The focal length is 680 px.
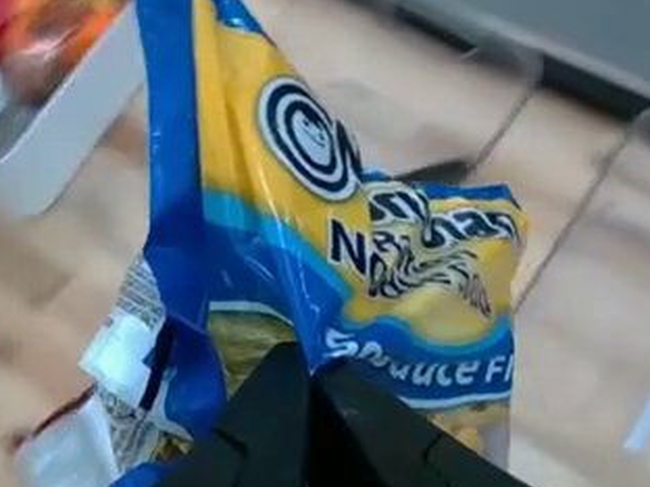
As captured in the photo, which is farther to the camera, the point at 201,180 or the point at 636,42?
the point at 636,42

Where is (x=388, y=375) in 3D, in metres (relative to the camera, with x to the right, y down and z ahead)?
(0.011, 0.024, 0.124)

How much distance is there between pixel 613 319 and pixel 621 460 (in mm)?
91

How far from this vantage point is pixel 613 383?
0.443 m

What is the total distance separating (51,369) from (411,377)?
0.374m

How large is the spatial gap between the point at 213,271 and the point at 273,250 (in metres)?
0.010

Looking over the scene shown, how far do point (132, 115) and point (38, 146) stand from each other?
0.349ft

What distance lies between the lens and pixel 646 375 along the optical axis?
44.6 cm

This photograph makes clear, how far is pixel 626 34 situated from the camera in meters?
1.635

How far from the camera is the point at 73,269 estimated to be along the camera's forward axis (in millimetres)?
472

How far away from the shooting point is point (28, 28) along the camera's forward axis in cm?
46.6

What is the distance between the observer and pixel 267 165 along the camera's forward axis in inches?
4.42

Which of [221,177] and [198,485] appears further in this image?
[221,177]

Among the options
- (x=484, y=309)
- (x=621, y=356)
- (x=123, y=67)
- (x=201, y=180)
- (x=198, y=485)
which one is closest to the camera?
(x=198, y=485)

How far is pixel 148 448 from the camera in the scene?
0.122m

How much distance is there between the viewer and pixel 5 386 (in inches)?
16.94

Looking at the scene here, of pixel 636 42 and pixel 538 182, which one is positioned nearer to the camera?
pixel 538 182

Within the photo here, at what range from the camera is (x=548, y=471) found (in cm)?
41.7

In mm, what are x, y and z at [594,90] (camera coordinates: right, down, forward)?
(197, -113, 530)

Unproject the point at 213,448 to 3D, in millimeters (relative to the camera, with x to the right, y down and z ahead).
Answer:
(-11, 21, 68)

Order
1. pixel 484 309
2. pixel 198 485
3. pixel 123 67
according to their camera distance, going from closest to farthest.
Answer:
pixel 198 485, pixel 484 309, pixel 123 67

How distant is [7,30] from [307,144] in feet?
1.412
